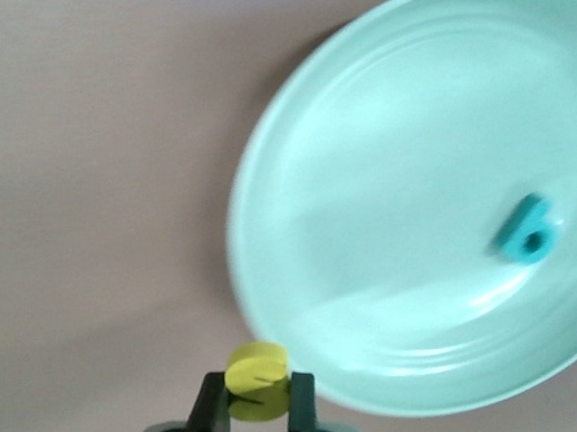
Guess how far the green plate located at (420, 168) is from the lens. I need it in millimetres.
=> Roughly 217 millimetres.
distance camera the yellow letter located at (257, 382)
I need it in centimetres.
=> Roughly 14.5 centimetres.
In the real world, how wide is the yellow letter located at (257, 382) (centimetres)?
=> Roughly 1.9 centimetres.
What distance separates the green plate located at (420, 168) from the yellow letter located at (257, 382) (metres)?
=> Roughly 0.119 metres.
